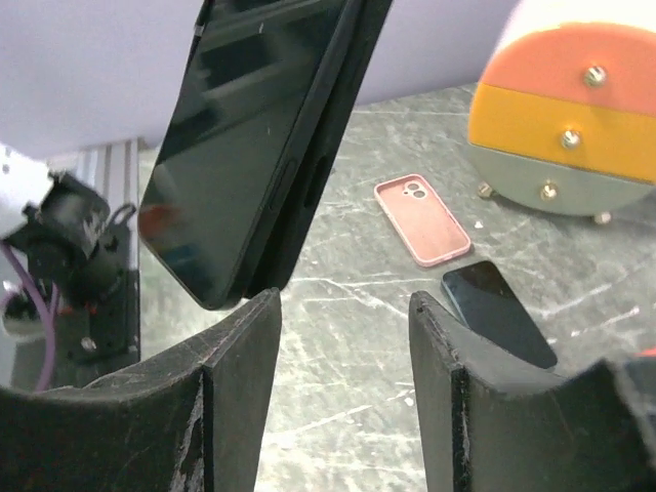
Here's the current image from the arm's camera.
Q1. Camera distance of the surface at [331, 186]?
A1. Roughly 64.9cm

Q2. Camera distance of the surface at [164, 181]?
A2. Roughly 16.8cm

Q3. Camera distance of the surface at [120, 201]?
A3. Roughly 65.5cm

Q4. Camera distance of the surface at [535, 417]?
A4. Roughly 4.4cm

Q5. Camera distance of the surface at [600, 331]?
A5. Roughly 46.6cm

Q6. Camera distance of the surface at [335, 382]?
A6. Roughly 45.6cm

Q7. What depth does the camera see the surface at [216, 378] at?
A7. Roughly 8.7cm

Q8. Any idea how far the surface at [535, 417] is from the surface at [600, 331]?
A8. Roughly 51.1cm

